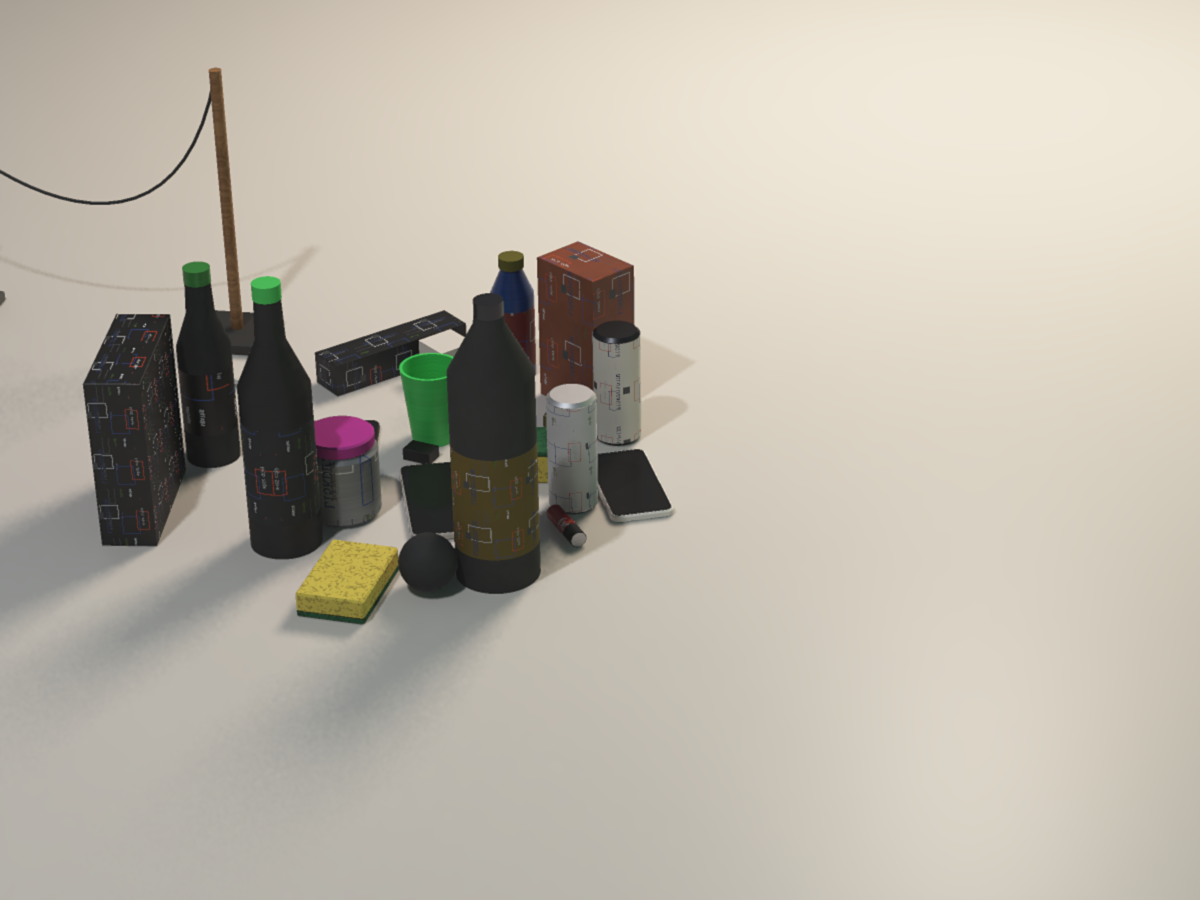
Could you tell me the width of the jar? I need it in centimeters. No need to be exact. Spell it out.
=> seven centimetres
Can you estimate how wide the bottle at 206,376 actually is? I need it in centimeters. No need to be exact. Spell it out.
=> six centimetres
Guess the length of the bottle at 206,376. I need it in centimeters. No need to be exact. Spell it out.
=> twenty-four centimetres
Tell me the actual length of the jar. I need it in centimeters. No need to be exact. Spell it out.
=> twelve centimetres
